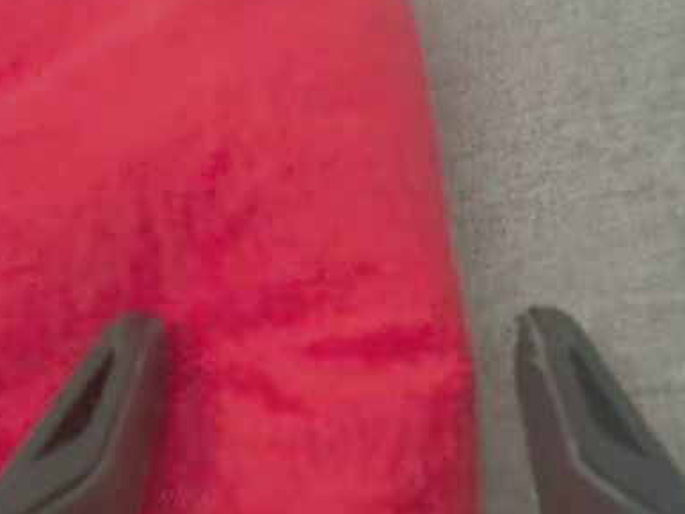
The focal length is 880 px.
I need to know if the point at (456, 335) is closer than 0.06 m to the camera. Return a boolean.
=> false
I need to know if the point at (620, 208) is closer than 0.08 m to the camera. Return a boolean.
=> false
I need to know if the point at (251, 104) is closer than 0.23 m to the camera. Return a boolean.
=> true
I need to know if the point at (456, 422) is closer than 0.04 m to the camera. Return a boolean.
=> false
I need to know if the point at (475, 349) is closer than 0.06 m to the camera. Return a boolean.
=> false
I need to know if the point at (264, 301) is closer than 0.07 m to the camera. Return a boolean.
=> false
